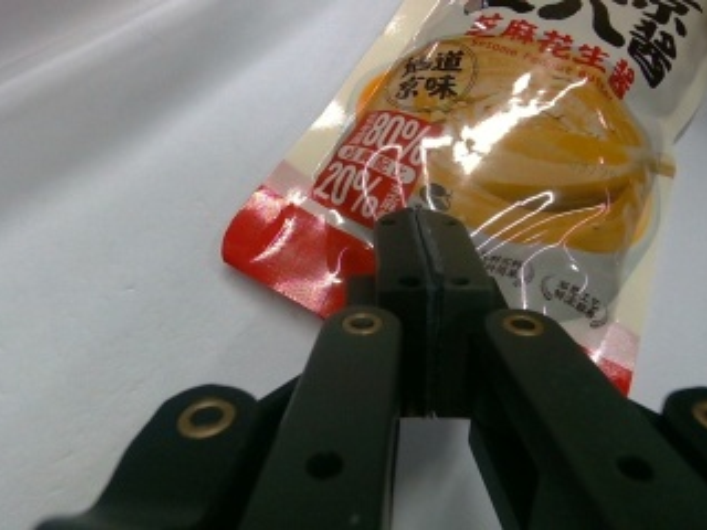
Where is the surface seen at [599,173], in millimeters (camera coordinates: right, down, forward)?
(56, -21, 105)

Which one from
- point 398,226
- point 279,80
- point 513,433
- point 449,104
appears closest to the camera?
point 513,433

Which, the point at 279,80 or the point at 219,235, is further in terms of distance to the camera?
the point at 279,80

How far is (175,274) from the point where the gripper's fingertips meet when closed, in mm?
57

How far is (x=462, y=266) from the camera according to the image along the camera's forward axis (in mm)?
81

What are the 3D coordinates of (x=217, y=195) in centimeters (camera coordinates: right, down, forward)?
(-3.4, -1.7, 12.1)

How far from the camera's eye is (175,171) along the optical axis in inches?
4.89

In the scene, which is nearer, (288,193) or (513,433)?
(513,433)

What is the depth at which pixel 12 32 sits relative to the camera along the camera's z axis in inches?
5.63

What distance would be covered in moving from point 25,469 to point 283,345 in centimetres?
5.3

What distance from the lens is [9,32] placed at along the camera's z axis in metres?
0.143

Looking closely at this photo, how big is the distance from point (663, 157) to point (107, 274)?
0.139 meters

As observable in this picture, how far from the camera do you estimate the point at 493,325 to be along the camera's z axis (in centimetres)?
7.1

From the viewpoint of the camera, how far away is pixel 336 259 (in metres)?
0.102

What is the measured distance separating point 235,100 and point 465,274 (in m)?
0.090

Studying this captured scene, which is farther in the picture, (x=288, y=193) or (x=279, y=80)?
(x=279, y=80)

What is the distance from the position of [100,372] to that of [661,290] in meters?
0.129

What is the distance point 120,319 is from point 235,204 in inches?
1.45

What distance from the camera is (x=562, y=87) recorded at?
4.38 inches

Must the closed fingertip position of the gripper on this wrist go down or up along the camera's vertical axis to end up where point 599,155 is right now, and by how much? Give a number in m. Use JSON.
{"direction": "up", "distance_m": 0.027}

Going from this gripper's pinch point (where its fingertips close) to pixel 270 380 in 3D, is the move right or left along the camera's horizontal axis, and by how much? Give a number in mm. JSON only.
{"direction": "left", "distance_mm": 34}

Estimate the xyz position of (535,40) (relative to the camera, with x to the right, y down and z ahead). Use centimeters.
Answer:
(4.6, -5.6, 11.7)

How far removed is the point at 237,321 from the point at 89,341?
0.031m

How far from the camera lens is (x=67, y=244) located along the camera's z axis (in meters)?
0.115

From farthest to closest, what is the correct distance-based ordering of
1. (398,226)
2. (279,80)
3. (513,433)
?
(279,80)
(398,226)
(513,433)

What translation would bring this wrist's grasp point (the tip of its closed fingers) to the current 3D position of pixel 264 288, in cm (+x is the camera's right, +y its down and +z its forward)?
(-3.7, 0.3, 0.0)

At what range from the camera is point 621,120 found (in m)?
0.112
